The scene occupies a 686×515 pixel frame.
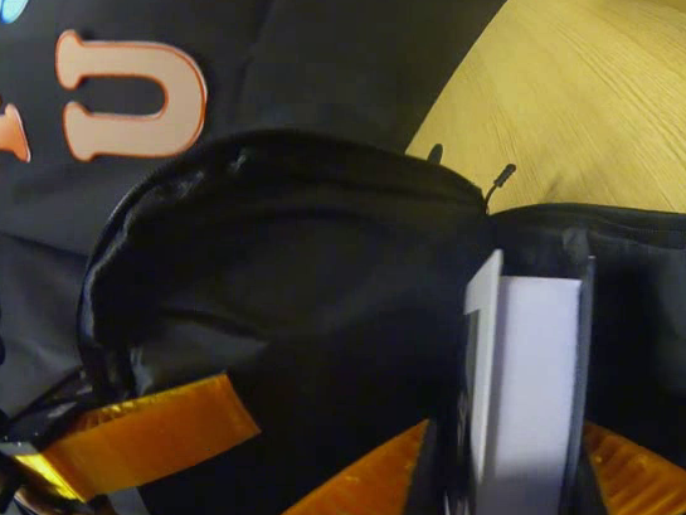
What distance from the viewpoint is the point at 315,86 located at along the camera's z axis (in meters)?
0.587

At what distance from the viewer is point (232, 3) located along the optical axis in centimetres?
43.7

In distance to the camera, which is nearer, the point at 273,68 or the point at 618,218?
the point at 618,218

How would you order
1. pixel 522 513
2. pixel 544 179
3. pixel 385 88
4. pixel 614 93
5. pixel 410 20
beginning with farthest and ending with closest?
pixel 385 88, pixel 410 20, pixel 544 179, pixel 614 93, pixel 522 513

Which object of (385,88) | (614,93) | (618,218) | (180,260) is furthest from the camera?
(385,88)

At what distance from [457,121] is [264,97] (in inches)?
12.13

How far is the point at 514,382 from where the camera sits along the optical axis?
3.95 inches

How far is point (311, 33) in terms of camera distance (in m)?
0.496

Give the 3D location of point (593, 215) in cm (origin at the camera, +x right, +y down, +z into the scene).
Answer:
(14.0, -2.8, 19.7)

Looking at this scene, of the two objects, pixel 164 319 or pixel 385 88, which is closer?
pixel 164 319

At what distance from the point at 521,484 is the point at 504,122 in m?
0.398

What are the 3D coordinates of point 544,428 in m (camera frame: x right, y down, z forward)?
(0.053, 0.056, 0.095)

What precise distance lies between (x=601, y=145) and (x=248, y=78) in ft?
1.695

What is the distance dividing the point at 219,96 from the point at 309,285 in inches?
22.40

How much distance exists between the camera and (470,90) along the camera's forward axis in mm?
497

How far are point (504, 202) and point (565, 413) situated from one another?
0.978 feet

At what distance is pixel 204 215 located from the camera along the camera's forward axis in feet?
0.413

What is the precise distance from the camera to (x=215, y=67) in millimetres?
534

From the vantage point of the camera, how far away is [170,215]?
117 mm

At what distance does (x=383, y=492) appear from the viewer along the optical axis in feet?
0.316

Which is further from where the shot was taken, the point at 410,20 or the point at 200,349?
the point at 410,20

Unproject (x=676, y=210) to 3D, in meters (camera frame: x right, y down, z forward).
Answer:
(0.180, -0.032, 0.166)

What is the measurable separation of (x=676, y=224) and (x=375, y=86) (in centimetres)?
54.3
